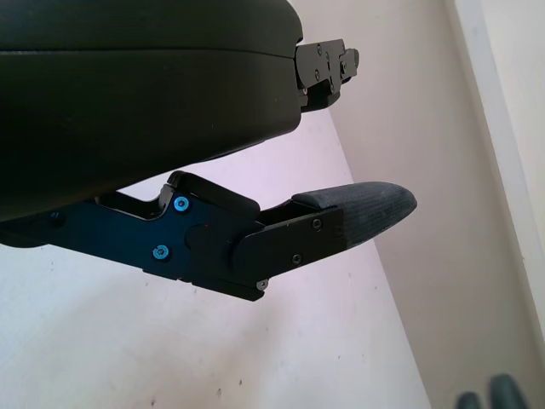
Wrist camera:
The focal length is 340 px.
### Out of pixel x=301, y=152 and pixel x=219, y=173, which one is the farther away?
pixel x=301, y=152

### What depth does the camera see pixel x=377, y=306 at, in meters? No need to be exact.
~0.62 metres

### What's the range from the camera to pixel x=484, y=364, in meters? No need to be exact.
~0.75 metres

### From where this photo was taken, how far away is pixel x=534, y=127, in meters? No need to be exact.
~0.57 metres

